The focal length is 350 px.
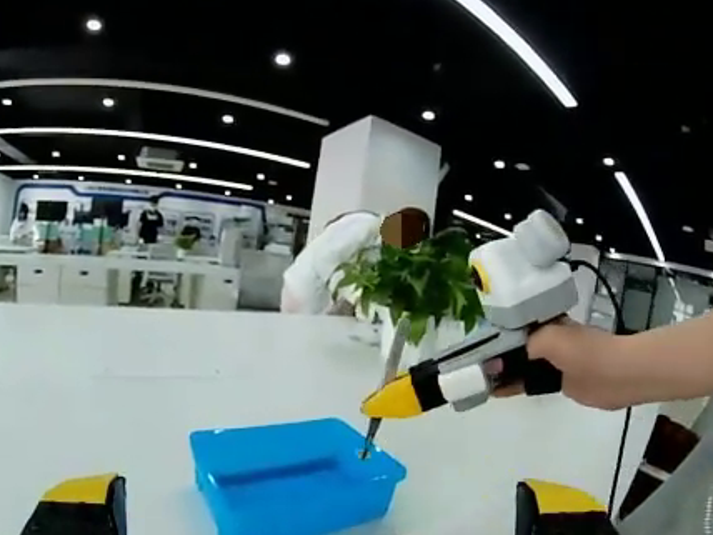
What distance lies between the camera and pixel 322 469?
13.13 inches

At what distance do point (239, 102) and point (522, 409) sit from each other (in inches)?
143.89

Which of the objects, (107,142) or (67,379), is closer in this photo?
(67,379)

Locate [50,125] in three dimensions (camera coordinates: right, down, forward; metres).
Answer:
(-3.921, -2.089, 3.063)

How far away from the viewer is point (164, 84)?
2.834 m

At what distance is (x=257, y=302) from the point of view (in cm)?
296.7

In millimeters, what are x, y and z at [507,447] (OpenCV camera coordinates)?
(229, 255, 435)

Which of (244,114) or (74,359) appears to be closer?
(74,359)

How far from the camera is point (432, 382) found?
236mm

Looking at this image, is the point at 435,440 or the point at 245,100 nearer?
the point at 435,440

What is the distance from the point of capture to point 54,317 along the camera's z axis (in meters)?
0.663

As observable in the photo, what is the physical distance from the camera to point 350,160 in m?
3.391

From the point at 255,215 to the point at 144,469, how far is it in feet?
16.821

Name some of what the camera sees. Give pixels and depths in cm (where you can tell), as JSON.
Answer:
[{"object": "potted plant", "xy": [423, 280], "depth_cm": 71.9}, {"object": "blue container", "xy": [294, 480], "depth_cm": 30.1}, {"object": "tweezers", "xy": [372, 429]}]

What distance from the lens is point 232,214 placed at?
5.008 metres

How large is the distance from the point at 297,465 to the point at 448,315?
534 millimetres

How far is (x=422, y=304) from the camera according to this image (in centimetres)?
76.3

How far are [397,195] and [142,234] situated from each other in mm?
3632
